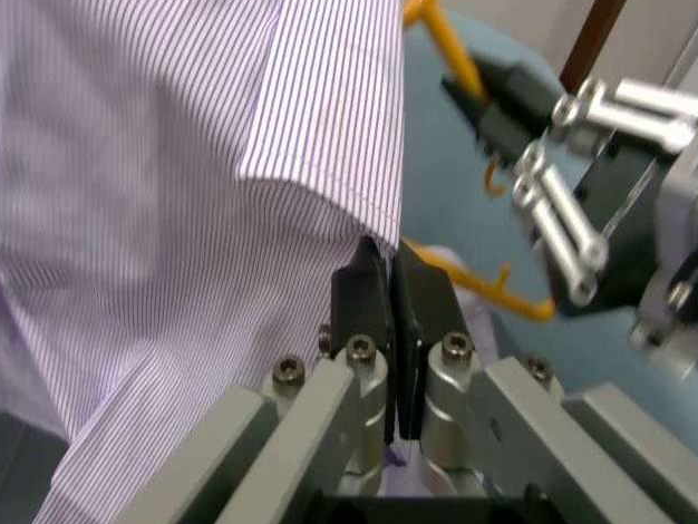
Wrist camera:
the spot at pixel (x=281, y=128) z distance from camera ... 12 cm
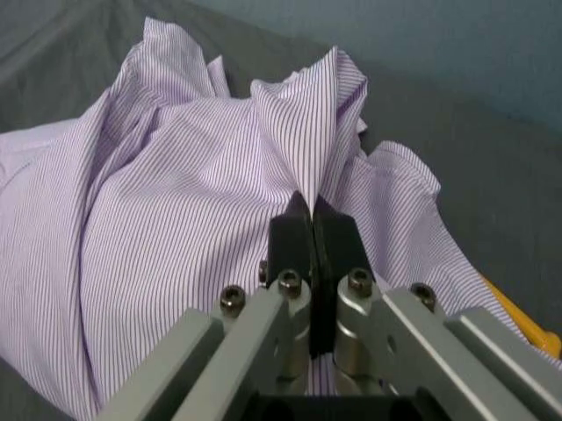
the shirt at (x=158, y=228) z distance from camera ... 15 cm
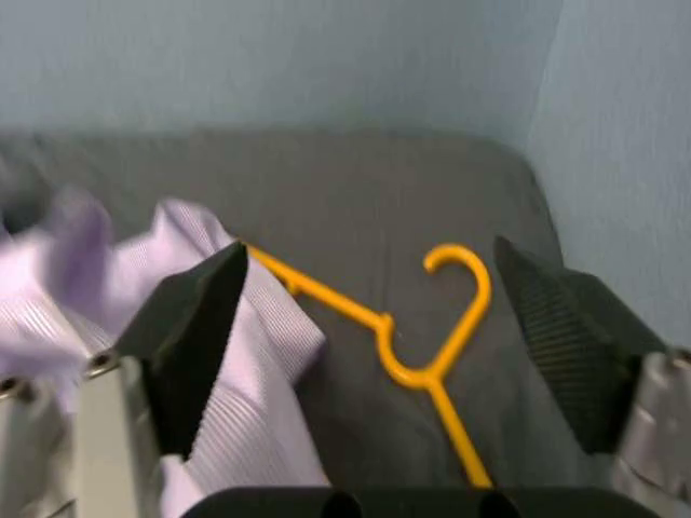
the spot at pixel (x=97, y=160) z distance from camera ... 48 cm
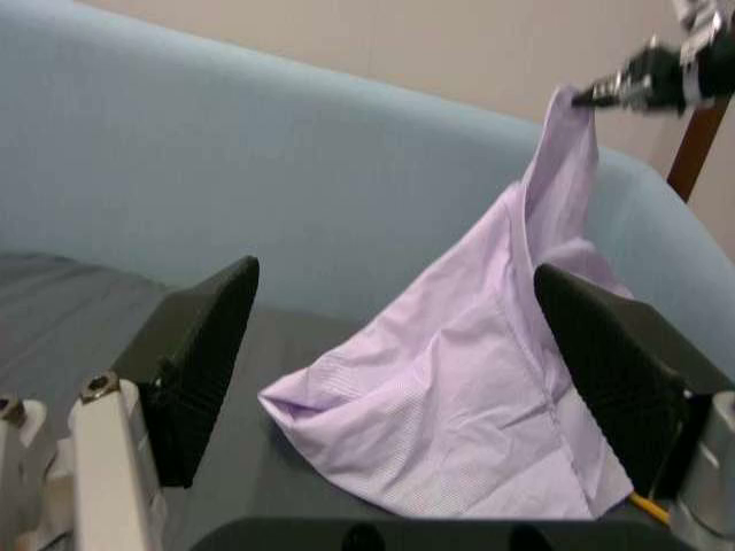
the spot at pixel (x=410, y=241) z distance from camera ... 76 cm
